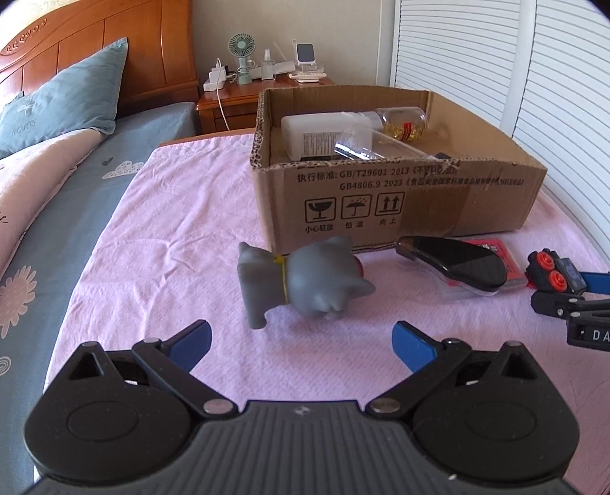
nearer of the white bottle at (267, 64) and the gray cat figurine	gray cat figurine
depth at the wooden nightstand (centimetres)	77.9
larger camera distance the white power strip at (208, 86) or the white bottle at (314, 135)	white power strip
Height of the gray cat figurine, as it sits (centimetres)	4.8
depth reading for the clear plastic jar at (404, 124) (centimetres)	30.0
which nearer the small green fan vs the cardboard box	cardboard box
